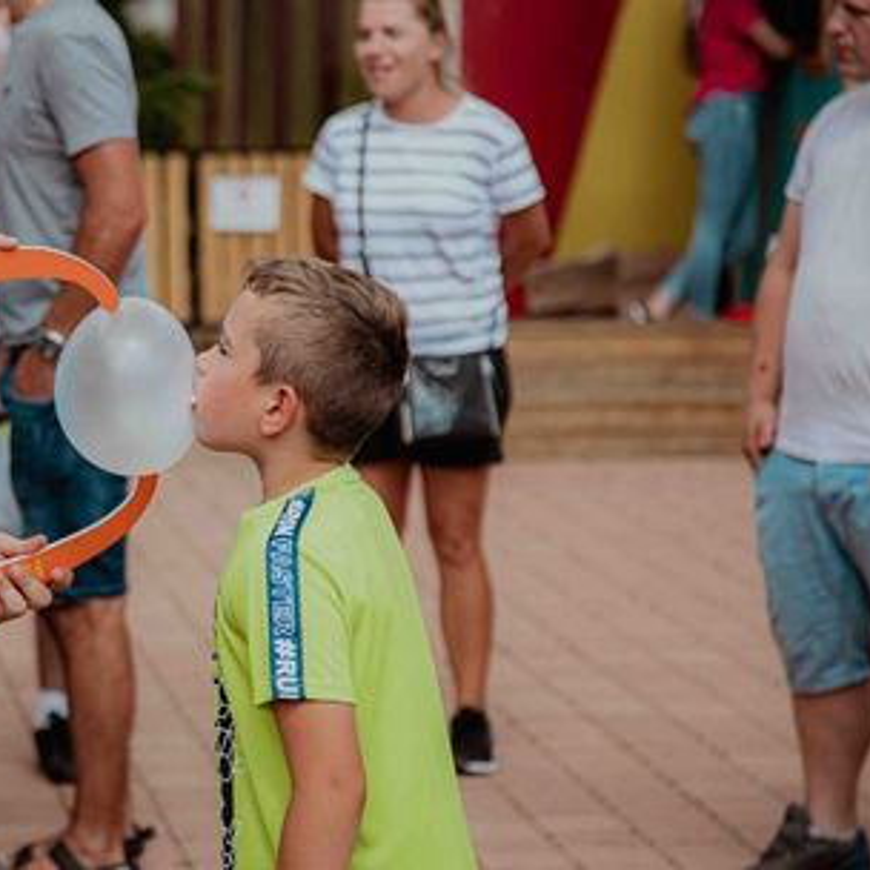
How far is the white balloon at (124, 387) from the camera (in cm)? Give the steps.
Edges: (125, 297), (125, 478)
Physical size ≈ 23.6 cm
Size in the image = 478 - 297 = 181 px
Focal length ≈ 2550 px
Depth = focal length · physical size / size in the image = 2550 · 23.6 / 181 = 332.5 cm
